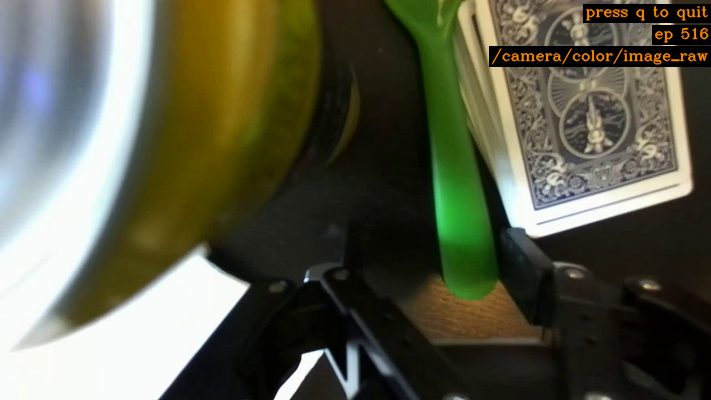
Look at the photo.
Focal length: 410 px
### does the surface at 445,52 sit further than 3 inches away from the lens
Yep

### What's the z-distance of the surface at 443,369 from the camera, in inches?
Approx. 3.0 inches

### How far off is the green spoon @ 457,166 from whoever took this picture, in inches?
Approx. 6.0 inches

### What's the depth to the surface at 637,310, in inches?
Approx. 4.5 inches

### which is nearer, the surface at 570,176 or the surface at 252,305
The surface at 252,305

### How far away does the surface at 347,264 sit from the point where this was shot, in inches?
Approx. 5.2 inches

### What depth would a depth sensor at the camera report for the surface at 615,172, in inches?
Approx. 6.0 inches

